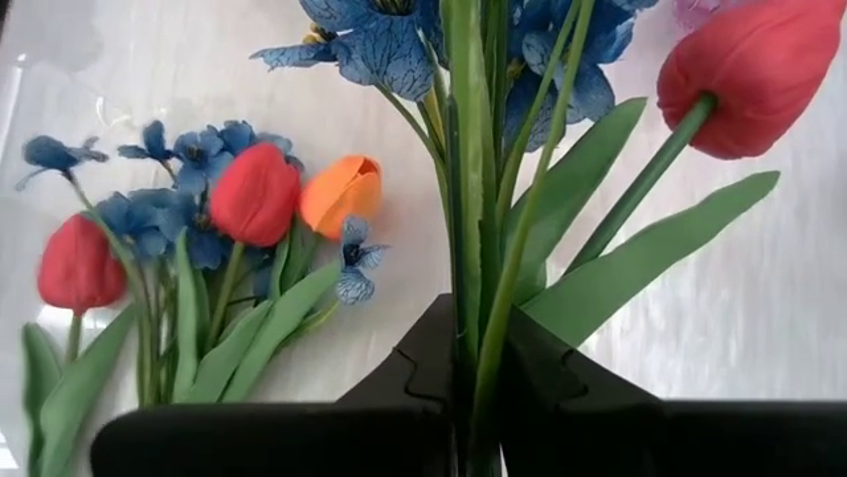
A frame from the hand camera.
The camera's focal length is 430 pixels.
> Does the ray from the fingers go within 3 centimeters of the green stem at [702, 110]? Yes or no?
No.
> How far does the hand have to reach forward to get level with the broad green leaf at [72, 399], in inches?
2.7 inches.
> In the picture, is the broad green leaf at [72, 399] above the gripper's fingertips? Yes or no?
No.
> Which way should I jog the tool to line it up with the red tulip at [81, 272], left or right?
Left.
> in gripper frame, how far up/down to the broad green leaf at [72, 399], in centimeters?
Down by 8.9 centimeters.
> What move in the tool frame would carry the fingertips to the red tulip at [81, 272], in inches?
Left by 7.0 inches / down by 1.2 inches / forward by 3.5 inches.
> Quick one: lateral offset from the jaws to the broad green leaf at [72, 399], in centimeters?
Left by 18.3 centimeters.
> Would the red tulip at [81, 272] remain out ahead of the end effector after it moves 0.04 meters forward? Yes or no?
Yes.
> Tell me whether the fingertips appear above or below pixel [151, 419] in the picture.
Above.
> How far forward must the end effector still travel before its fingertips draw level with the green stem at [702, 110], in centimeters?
1.8 centimeters.
